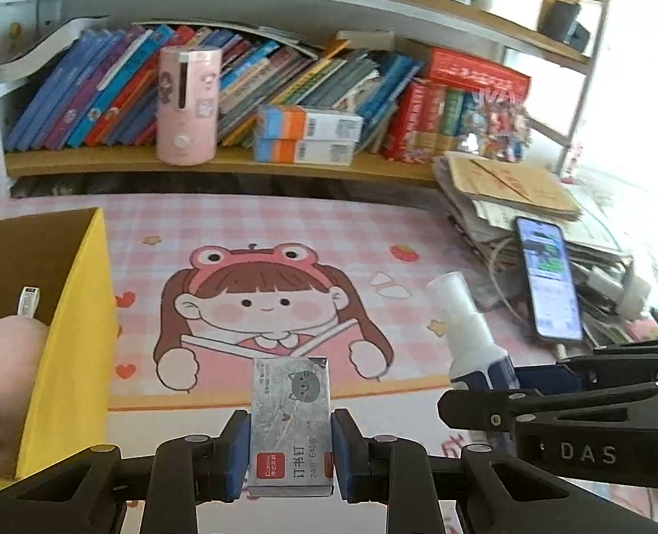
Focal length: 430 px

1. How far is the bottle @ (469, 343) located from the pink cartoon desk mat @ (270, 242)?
34.2 cm
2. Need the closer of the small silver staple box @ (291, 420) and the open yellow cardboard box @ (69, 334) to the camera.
The small silver staple box
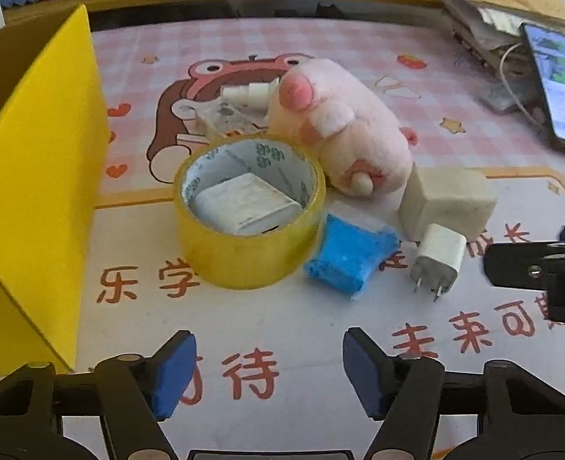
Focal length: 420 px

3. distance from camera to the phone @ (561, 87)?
35.6 cm
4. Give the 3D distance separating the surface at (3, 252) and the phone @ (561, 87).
49.3 cm
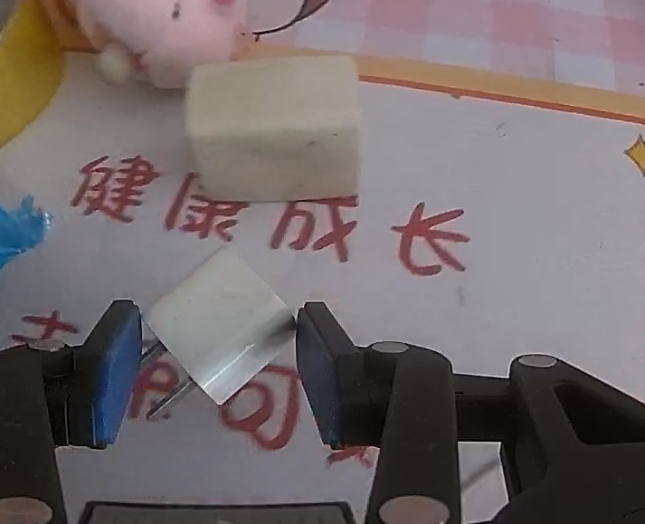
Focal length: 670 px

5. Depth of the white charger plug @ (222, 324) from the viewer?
14.4 cm
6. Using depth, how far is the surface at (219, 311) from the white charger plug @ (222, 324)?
0.3 cm
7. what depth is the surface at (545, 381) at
9.1 cm
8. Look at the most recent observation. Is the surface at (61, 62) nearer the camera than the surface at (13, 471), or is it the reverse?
The surface at (13, 471)
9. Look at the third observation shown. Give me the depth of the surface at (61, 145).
24.0 cm
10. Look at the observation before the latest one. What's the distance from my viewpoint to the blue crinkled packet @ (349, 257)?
22.7 cm
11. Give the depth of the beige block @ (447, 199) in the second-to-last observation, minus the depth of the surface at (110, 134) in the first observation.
-34.7 cm
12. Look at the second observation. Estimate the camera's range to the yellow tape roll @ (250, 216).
21.8 cm
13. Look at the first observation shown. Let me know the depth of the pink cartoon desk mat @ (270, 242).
50.3 cm
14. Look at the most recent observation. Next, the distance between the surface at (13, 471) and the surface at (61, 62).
22.9 cm
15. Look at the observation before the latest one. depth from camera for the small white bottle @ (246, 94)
33.1 cm
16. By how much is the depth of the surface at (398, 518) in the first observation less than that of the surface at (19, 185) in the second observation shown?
8.6 cm
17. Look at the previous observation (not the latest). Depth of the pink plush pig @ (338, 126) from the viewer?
24.7 cm
